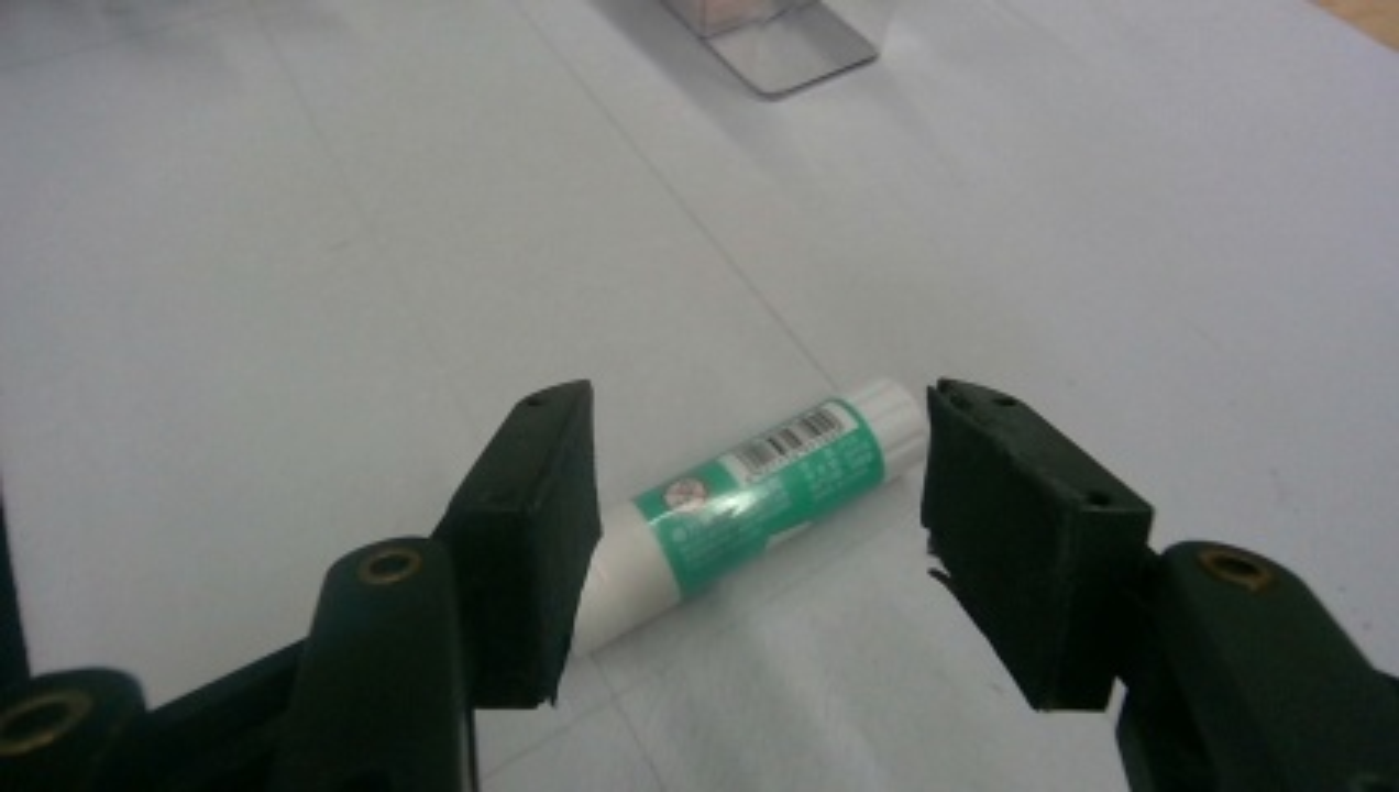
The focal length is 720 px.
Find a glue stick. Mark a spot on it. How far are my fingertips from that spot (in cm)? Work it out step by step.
Where the fingertips would meet: pixel (754, 436), depth ~ 11.2 cm
Glue stick: pixel (727, 509), depth ~ 15.8 cm
Ahead = object depth - fingertip depth = 15.8 - 11.2 = 4.6 cm
Right of the fingertips ~ -0.2 cm
Down from the fingertips ~ 1.9 cm
Distance = sqrt(ahead**2 + right**2 + down**2) = sqrt(4.6**2 + (-0.2)**2 + 1.9**2) = 5.0 cm
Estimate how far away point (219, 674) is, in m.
0.160
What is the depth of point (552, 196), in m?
0.237
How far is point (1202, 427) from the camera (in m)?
0.200
